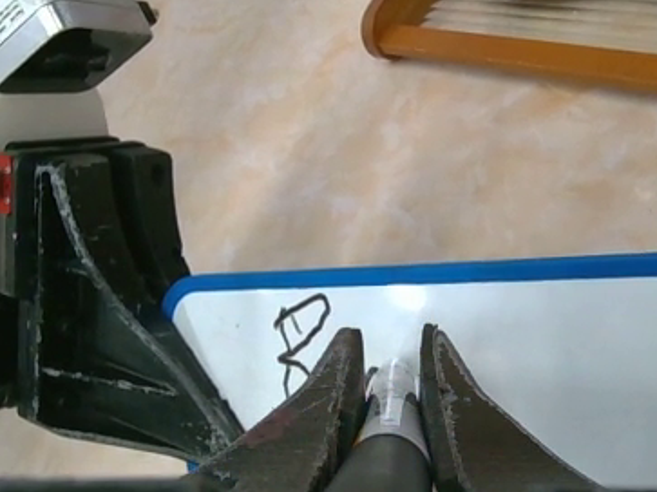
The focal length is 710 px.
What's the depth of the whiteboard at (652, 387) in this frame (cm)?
17.1 centimeters or so.
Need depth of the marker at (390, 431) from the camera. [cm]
10.4 centimeters from the camera.
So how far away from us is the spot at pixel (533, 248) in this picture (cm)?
Close to 36.4 centimeters.
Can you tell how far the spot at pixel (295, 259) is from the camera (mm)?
Looks like 453 millimeters.
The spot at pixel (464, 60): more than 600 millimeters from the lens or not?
No
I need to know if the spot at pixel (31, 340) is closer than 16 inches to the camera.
Yes
